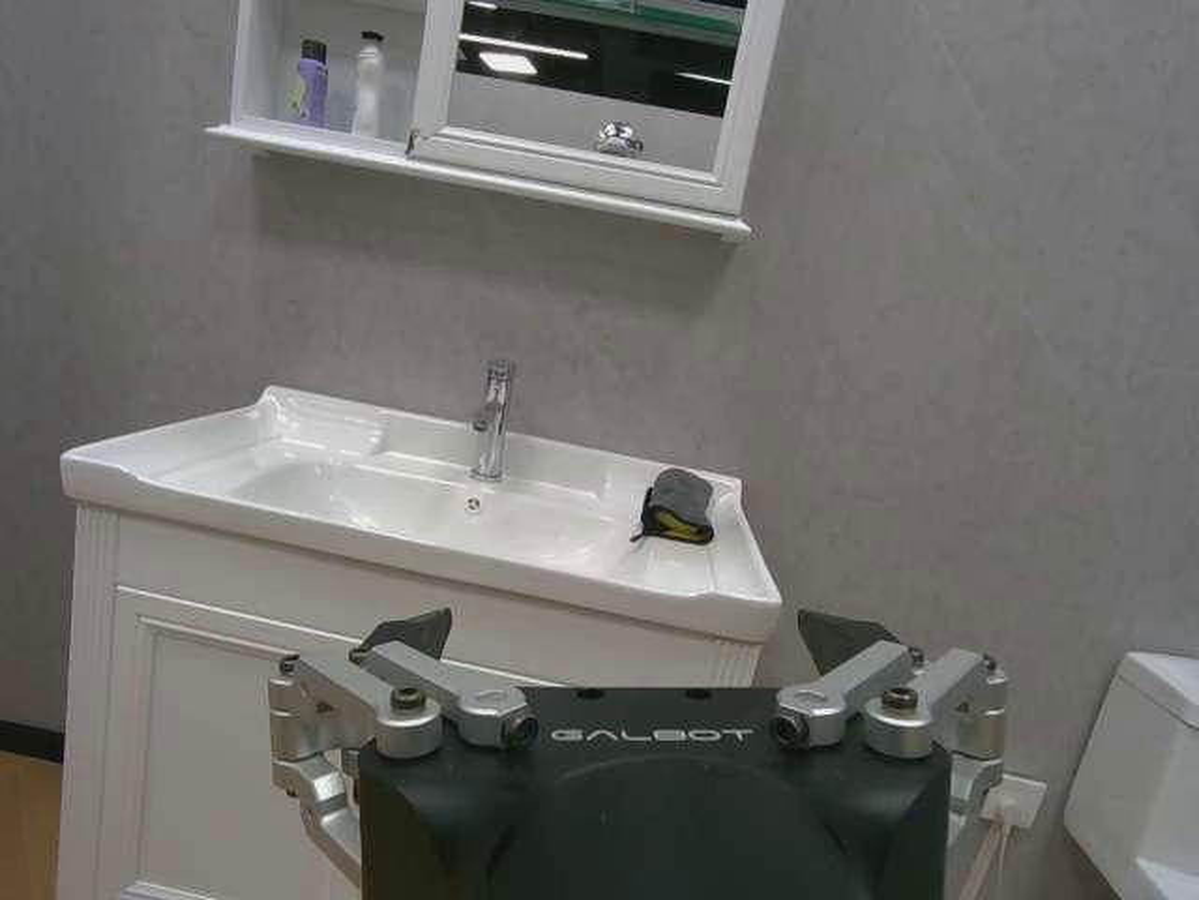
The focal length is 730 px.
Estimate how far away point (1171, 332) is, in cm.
109.4
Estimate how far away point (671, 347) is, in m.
1.17
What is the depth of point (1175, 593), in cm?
116.6
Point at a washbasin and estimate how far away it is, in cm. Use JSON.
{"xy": [351, 479], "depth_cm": 110.3}
